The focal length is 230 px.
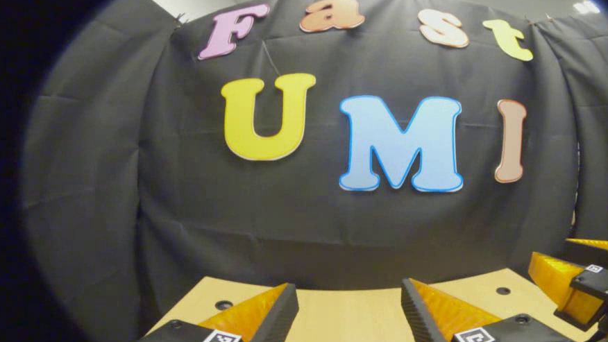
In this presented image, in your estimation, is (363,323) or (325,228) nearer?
(363,323)

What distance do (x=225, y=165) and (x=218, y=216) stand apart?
0.717ft

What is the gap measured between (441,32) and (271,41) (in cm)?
62.9

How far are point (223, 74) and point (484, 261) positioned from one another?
1.32m

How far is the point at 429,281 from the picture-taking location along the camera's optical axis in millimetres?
646

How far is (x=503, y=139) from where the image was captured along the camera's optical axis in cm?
54.5

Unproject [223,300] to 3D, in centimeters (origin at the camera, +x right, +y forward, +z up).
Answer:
(-30.0, 59.5, -47.3)

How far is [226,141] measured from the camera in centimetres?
75.3

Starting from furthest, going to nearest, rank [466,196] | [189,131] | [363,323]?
1. [189,131]
2. [466,196]
3. [363,323]

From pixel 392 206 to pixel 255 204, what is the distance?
462 mm

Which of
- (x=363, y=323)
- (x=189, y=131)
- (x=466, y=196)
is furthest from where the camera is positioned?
(x=189, y=131)

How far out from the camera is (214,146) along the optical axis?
2.505ft

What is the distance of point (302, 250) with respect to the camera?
73.9cm

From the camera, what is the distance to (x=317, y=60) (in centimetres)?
66.5

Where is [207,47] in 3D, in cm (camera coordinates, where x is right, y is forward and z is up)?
(-44.6, 75.2, 59.4)

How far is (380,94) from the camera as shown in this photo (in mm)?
638

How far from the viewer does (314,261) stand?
0.73 meters

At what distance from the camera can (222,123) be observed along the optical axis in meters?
0.75

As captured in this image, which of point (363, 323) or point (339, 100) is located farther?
point (339, 100)

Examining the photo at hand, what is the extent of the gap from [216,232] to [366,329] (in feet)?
2.16

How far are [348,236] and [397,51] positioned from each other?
742 mm

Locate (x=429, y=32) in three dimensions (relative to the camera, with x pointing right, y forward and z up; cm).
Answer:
(41.2, 56.4, 59.5)
